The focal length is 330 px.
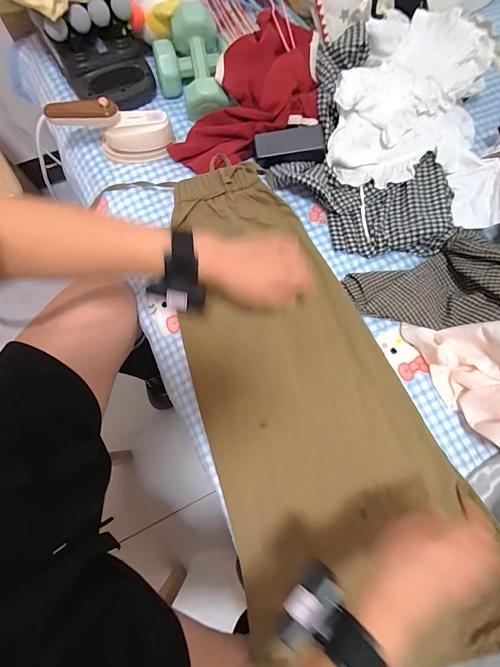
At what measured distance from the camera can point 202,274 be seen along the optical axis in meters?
0.383

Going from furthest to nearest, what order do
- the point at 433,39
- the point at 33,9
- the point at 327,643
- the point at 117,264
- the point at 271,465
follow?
the point at 433,39
the point at 33,9
the point at 271,465
the point at 117,264
the point at 327,643

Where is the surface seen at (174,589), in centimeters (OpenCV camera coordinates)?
(-17.6, 60.4, 72.7)

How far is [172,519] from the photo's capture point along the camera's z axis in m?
0.869

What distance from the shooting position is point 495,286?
0.512 metres

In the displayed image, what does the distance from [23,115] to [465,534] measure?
1170mm

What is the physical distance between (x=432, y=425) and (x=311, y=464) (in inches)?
8.35

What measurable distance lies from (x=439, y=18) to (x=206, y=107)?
0.436 metres

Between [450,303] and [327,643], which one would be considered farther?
[450,303]

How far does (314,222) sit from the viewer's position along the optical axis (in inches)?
24.81

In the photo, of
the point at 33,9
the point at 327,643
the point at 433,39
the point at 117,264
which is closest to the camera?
the point at 327,643

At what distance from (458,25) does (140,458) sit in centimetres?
114.2

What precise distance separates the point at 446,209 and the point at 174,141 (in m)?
0.518

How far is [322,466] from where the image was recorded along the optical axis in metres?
0.464

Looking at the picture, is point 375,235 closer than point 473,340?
No

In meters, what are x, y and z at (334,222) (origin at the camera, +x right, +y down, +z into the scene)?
(0.157, -0.203, 0.621)

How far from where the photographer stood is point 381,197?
0.611 m

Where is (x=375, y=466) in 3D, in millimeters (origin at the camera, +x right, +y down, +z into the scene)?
(181, 193, 453)

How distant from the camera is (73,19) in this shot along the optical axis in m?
0.599

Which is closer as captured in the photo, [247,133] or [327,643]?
[327,643]

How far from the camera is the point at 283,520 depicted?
0.442 metres

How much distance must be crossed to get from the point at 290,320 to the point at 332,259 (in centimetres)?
18.3

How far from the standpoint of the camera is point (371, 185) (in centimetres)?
61.2
